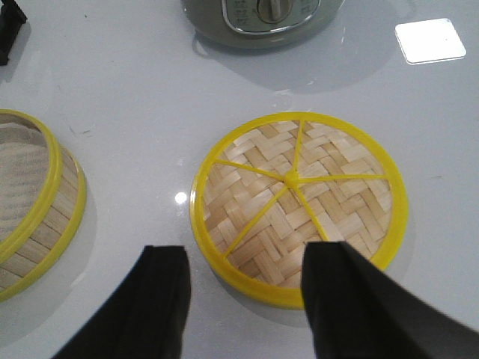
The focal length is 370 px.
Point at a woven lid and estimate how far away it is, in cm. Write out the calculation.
Position in the image: (292, 179)
Edges: (201, 249), (391, 159)
Size in the image = sqrt((391 - 201)^2 + (249 - 159)^2) = 210 px
Physical size: about 21.8 cm
Depth = focal length * physical size / size in the image = 370 * 21.8 / 210 = 38.4 cm
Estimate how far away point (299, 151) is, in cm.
39.6
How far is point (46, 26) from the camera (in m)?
0.651
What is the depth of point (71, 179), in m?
0.417
